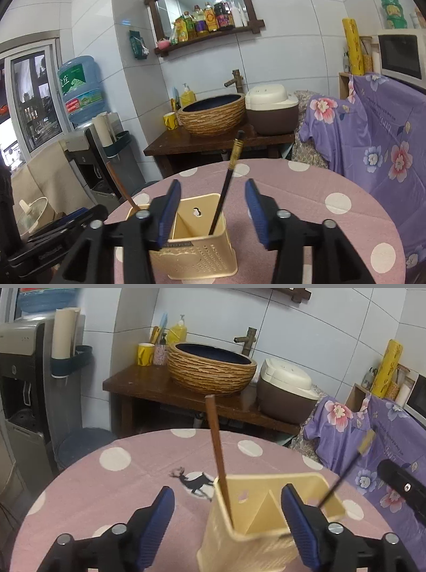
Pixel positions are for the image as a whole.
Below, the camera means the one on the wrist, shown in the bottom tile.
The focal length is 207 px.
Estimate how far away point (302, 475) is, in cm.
23.8
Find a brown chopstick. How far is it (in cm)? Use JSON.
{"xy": [217, 451], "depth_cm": 17.9}
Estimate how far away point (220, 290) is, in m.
0.89
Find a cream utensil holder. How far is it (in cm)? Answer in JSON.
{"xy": [246, 556], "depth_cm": 17.6}
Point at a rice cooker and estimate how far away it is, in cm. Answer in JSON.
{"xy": [285, 391], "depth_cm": 67.1}
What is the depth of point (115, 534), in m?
0.07
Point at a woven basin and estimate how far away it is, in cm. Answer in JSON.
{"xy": [210, 370], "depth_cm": 69.8}
